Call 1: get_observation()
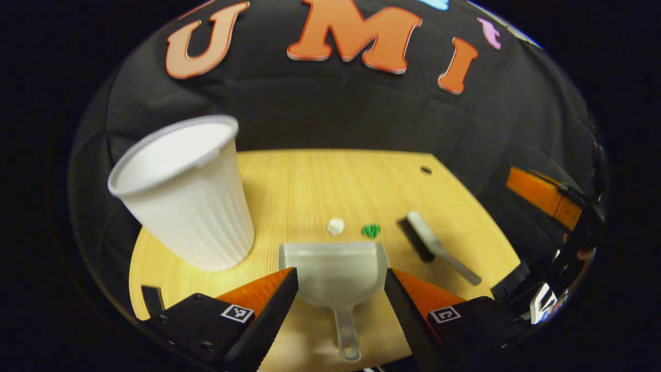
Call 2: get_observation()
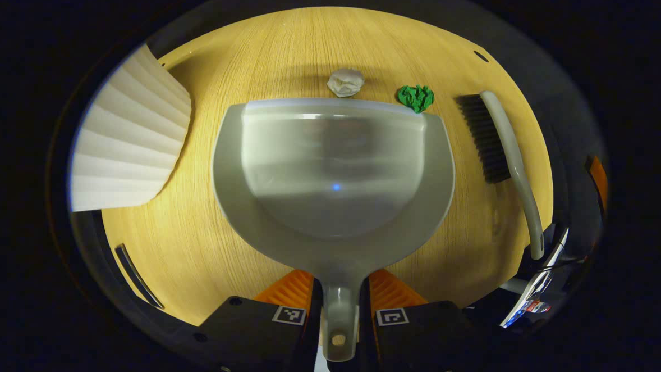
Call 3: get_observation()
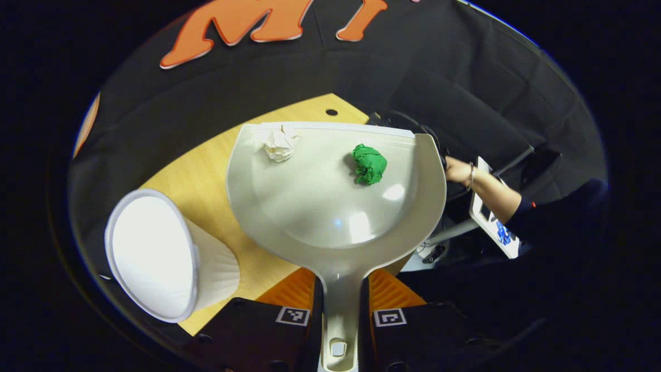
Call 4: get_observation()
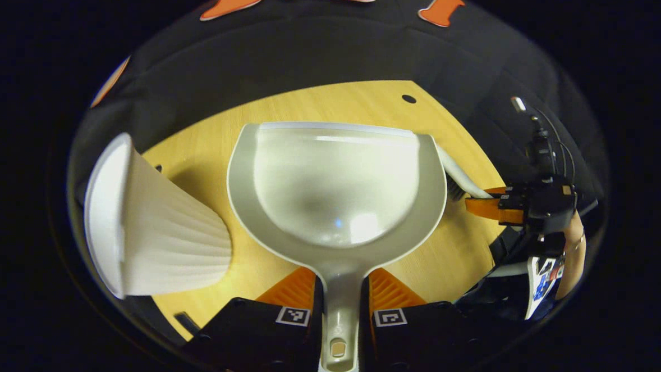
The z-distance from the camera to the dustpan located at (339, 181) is 17.0 centimeters.
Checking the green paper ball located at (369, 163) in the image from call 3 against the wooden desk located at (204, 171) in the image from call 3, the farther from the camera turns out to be the wooden desk.
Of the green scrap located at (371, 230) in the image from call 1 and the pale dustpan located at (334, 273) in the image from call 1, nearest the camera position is the pale dustpan.
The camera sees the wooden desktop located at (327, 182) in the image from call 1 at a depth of 49.9 centimeters.
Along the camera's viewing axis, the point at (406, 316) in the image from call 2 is 5.6 centimeters out.
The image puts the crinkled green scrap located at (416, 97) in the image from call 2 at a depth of 17.3 centimeters.
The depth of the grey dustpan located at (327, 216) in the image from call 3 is 16.5 centimeters.
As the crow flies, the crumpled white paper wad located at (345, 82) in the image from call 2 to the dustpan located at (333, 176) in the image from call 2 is 11.7 centimeters.
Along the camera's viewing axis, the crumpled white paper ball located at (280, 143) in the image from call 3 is 16.6 centimeters out.
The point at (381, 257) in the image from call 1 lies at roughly 30.0 centimeters from the camera.
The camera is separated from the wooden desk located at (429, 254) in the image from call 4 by 26.4 centimeters.
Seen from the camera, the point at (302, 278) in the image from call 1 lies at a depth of 27.3 centimeters.
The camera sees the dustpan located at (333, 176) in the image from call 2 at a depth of 16.8 centimeters.
